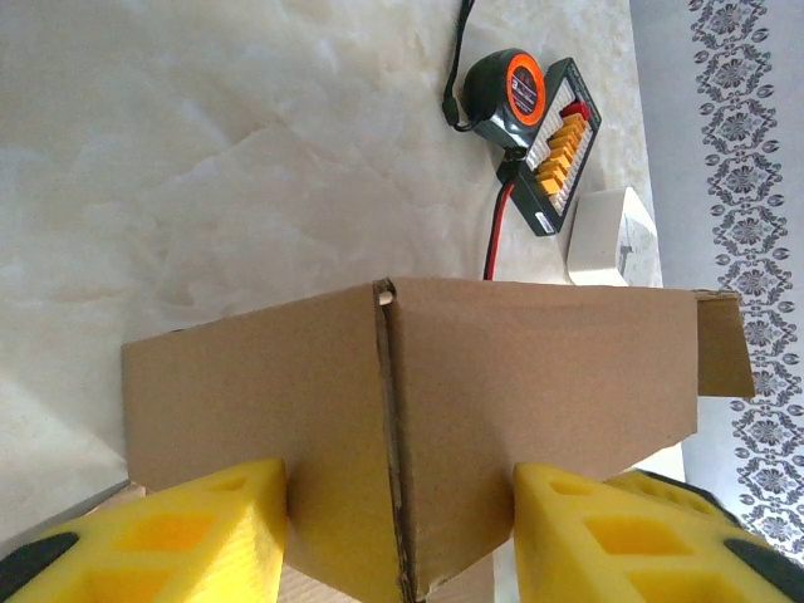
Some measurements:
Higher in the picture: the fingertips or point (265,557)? the fingertips
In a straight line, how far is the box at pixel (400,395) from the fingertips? 1.1 inches
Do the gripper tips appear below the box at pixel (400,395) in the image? yes
